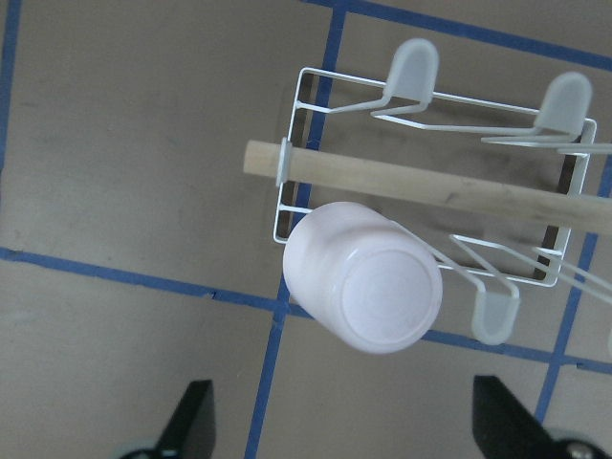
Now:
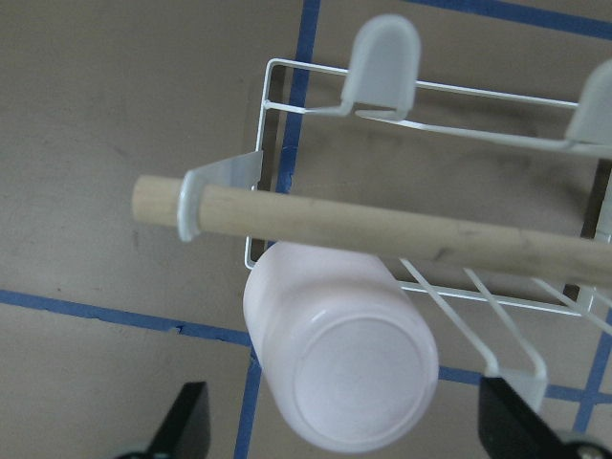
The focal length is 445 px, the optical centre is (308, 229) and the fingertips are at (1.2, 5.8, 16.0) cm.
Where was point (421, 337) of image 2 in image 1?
[431, 266]
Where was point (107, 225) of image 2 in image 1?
[156, 203]
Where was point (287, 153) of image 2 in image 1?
[311, 145]
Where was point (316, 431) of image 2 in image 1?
[356, 333]
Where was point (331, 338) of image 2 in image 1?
[368, 265]
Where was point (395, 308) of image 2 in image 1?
[413, 245]
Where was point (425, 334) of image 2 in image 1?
[433, 265]
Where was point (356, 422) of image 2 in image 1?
[383, 327]
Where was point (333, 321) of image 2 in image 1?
[370, 252]
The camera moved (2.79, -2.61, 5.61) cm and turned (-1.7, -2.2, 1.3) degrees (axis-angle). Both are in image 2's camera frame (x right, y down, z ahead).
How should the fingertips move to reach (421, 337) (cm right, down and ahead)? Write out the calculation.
Match in image 1: (431, 266)
Lens distortion: small
Corrected for the turn = (431, 266) rotated by (1.7, 2.2, -1.3) degrees = (450, 250)
Disparity in y = 250 - 337 = -87 px
Pixels from centre = 250 - 229 = 21 px
Depth = (focal length · move down - pixels from centre · move ahead) / disparity = (445 · (-2.61) - 21 · 5.61) / (-87) = (-1161.45 - 117.81) / (-87) = -1279.26 / (-87) = 14.7 cm
Right of the camera = (x - centre x) · depth / focal length = (421 - 308) · 14.7 / 445 = 3.7 cm
Down from the camera = (y - centre y) · depth / focal length = (337 - 229) · 14.7 / 445 = 3.6 cm
Offset = (right, down, depth) - fingertips = (3.7, 3.6, 14.7) - (1.2, 5.8, 16.0) = (2.5, -2.2, -1.3) cm
Between the fingers? no
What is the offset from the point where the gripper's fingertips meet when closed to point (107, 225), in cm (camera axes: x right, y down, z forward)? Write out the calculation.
Match in image 1: (156, 203)
Lens distortion: small
Corrected for the turn = (156, 203) rotated by (1.7, 2.2, -1.3) degrees = (174, 193)
Disparity in x = 174 - 107 = 67 px
Pixels from centre = 174 - 308 = -134 px
Depth = (focal length · move right - pixels from centre · move ahead) / disparity = (445 · 2.79 - (-134) · 5.61) / 67 = (1241.55 - (-751.74)) / 67 = 1993.29 / 67 = 29.8 cm
Right of the camera = (x - centre x) · depth / focal length = (107 - 308) · 29.8 / 445 = -13.5 cm
Down from the camera = (y - centre y) · depth / focal length = (225 - 229) · 29.8 / 445 = -0.3 cm
Offset = (right, down, depth) - fingertips = (-13.5, -0.3, 29.8) - (1.2, 5.8, 16.0) = (-14.7, -6.1, 13.8) cm
Between the fingers? no
